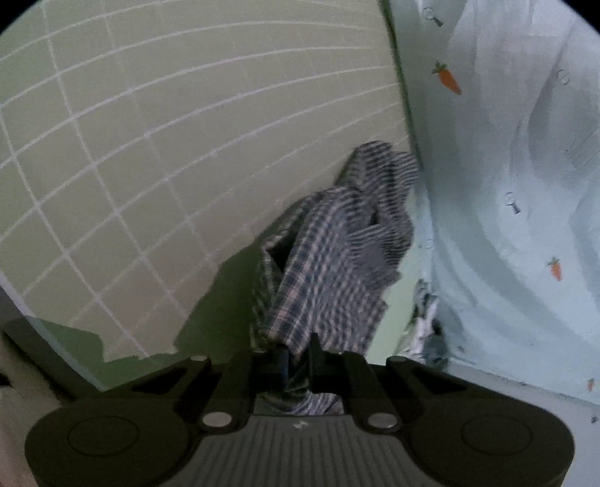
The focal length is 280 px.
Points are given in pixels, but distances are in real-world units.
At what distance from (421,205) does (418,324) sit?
1.145 ft

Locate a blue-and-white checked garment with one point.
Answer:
(330,270)

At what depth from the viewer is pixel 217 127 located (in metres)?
0.20

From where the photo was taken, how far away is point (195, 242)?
21.4 cm

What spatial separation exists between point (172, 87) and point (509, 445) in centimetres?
25.9

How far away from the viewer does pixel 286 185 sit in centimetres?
27.8

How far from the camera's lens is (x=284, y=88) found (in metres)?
0.24

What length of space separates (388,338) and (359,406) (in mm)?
613

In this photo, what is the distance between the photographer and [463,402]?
6.0cm

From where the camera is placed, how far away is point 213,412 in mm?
62

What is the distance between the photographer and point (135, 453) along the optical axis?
42mm

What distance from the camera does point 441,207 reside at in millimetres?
574

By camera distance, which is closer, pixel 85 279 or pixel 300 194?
pixel 85 279

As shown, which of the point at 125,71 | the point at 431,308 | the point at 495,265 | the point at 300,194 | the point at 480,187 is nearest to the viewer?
the point at 125,71

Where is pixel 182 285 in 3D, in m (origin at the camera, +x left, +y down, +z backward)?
(0.095, 0.011, -0.211)

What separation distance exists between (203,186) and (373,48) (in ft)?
1.29

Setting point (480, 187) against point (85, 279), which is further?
point (480, 187)

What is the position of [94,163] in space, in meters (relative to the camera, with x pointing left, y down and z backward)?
(0.135, -0.071, -0.136)

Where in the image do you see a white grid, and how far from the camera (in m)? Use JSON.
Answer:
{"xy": [150, 150], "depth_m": 0.165}
